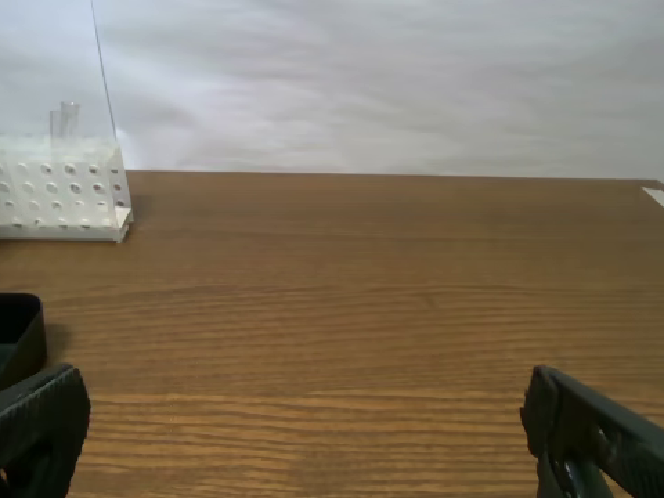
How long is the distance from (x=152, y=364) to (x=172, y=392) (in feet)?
0.105

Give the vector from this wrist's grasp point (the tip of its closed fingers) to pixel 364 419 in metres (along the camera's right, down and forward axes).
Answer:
(0.027, 0.080, 0.198)

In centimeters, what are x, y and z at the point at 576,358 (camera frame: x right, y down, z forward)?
(18.9, 8.6, 36.2)

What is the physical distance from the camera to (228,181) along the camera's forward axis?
0.591 m

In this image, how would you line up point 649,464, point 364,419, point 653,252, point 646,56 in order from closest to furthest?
point 649,464, point 364,419, point 653,252, point 646,56

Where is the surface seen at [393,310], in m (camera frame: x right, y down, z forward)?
(0.052, 0.053, 0.395)

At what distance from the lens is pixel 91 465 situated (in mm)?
252

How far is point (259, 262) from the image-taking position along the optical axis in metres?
0.441

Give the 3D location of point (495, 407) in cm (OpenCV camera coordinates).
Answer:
(11.2, 10.9, 31.6)

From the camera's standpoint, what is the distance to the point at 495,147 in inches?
25.26

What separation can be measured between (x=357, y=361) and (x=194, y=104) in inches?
15.87

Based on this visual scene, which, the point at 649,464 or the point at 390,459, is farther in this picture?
the point at 390,459

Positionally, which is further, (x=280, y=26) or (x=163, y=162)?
(x=163, y=162)

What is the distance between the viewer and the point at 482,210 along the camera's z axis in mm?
571

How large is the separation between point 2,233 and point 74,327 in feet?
0.570

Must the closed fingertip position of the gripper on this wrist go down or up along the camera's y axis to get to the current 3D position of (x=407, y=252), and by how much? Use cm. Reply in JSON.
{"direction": "up", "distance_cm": 2.8}

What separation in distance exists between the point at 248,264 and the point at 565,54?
47.3 centimetres

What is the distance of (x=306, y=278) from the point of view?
1.393 ft

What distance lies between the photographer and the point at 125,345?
0.334 metres

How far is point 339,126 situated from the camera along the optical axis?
1.979 ft

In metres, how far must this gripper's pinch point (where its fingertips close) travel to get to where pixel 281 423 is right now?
0.207

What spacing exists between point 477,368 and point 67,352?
1.005 feet

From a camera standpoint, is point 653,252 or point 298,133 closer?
point 653,252

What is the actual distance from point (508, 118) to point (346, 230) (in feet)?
0.948

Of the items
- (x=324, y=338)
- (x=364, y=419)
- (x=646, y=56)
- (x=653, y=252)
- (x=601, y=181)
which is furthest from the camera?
(x=601, y=181)

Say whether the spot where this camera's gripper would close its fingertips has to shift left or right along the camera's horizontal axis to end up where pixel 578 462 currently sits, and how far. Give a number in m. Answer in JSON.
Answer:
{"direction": "right", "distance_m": 0.049}

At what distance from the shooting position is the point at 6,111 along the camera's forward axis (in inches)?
21.50
